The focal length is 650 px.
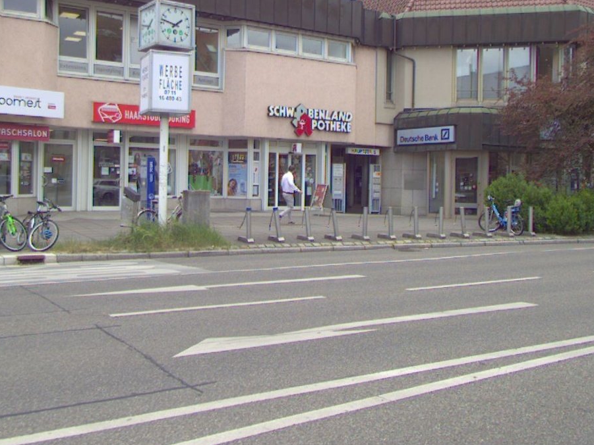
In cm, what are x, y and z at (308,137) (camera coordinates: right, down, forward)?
(43, -328, 2606)

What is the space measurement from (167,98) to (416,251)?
20.8 feet

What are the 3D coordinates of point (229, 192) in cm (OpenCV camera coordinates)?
(-258, -110, 2462)

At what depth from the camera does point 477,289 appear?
9.03 meters

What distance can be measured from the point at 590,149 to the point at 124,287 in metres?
16.9

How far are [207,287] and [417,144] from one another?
1999 cm

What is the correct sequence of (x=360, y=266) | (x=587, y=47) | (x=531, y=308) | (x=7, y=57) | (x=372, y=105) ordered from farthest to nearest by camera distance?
(x=372, y=105) → (x=587, y=47) → (x=7, y=57) → (x=360, y=266) → (x=531, y=308)

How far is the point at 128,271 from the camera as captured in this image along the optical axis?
10206 mm

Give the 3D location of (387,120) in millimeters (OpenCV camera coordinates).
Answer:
(3927, -4301, 28805)

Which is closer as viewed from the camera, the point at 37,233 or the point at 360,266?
the point at 360,266

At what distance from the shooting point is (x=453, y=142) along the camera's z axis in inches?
1013

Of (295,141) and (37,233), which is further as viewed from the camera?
(295,141)

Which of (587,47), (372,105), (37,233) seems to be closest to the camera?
(37,233)

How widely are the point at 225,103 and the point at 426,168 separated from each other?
9181 mm

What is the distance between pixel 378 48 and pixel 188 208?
627 inches

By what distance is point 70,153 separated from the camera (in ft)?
69.2

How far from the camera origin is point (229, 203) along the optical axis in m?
24.5

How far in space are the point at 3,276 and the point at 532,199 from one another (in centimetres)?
1590

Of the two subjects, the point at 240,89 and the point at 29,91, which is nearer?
the point at 29,91

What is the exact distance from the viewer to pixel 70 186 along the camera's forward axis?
21.1 meters

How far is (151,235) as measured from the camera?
1387cm

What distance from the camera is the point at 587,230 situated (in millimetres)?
20328

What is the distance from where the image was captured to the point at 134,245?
1343 cm
